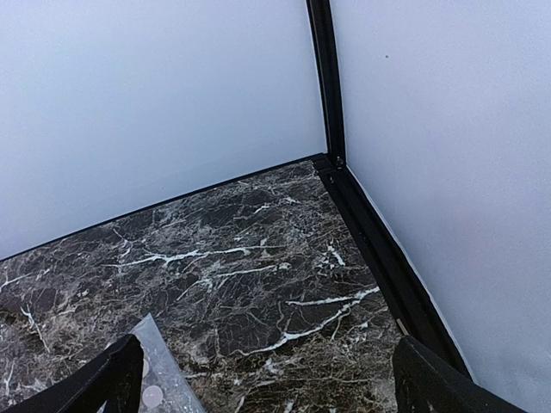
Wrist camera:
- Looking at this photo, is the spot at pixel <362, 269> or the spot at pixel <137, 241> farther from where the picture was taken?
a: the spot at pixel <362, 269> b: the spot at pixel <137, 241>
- b
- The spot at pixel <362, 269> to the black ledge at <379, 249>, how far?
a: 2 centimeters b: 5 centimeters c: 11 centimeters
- b
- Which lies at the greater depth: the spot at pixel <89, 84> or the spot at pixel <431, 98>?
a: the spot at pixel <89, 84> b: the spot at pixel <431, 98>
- a
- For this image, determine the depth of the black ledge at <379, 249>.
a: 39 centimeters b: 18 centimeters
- a
